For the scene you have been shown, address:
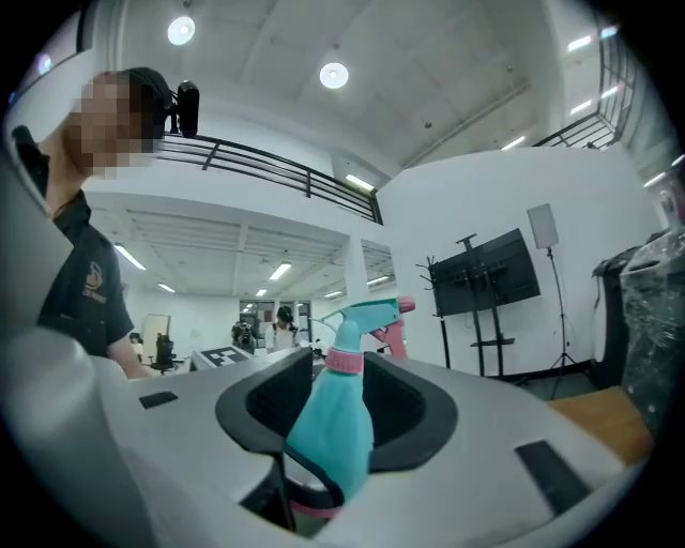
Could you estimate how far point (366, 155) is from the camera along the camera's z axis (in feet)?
12.544

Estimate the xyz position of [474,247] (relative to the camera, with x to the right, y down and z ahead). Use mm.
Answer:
(1487, -264, 1457)

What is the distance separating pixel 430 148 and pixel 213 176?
5168 millimetres

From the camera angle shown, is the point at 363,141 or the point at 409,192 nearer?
the point at 409,192

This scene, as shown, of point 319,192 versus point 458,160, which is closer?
point 458,160

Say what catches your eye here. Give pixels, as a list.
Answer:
- plain black short-sleeved collared shirt (76, 288)

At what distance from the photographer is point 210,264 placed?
2.834 metres

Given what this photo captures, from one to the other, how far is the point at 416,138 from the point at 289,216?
426.7 cm

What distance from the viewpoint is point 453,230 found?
1.834 m

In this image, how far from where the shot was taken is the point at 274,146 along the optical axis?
8.240 ft

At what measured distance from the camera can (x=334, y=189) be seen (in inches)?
110.54

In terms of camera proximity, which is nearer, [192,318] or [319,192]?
[319,192]

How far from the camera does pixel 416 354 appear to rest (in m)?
2.054

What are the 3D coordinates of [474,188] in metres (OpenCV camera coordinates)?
(1.763, -1.078, 1.596)

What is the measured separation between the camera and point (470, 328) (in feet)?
4.868

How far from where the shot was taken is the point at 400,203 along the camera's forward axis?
8.525 feet

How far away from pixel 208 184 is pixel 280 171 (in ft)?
3.798

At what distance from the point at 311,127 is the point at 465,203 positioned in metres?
3.563
